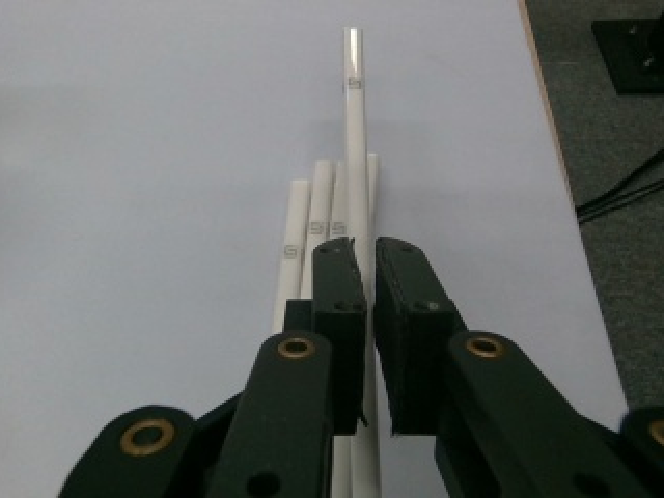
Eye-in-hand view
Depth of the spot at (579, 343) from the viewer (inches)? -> 5.3 inches.
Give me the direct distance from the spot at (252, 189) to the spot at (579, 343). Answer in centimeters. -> 12.4 centimeters.
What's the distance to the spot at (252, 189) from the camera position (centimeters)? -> 17.7 centimeters.
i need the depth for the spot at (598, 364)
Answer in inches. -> 5.2 inches.
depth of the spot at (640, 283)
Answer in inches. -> 33.9 inches.
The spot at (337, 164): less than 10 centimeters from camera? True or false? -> False.
